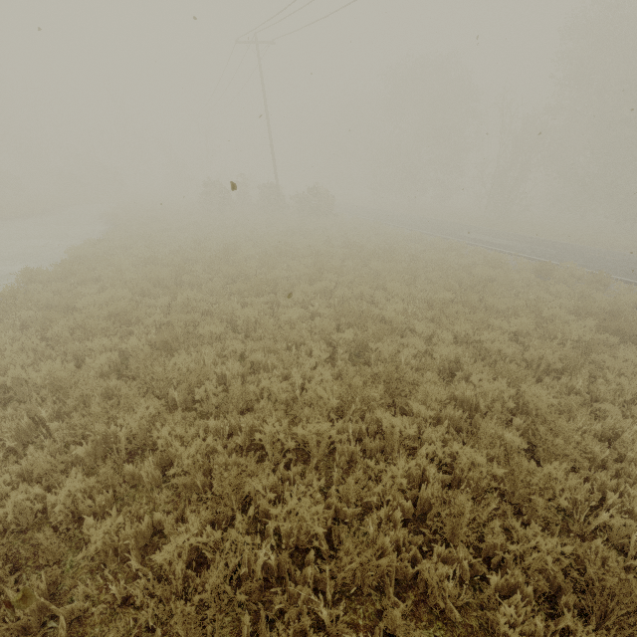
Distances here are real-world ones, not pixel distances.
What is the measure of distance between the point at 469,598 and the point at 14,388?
6710 millimetres

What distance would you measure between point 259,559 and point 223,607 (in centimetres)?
44

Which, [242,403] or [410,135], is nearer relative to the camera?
[242,403]

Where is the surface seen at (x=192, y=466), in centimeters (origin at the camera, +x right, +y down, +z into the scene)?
(-146, 171, 369)

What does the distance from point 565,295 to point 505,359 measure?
5.99 metres

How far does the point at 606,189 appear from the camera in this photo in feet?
84.5

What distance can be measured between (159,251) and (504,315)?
1259 centimetres

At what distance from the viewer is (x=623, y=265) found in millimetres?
14508

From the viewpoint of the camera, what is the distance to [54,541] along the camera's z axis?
3.24 m

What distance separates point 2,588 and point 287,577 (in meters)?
2.48

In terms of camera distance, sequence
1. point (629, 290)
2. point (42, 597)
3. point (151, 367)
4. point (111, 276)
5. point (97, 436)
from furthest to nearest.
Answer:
point (629, 290) → point (111, 276) → point (151, 367) → point (97, 436) → point (42, 597)

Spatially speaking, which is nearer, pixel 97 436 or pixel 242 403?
pixel 97 436

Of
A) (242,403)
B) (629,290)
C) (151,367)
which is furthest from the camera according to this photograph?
(629,290)

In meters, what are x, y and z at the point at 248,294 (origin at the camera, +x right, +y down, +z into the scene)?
(-1.97, -0.68, 8.95)

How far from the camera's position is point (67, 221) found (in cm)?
2208

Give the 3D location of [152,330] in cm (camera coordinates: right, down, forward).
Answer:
(-344, 26, 661)

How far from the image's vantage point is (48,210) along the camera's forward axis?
26.1 metres

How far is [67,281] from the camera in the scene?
975cm

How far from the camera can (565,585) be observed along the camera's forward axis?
2895mm

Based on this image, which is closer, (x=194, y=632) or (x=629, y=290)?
(x=194, y=632)
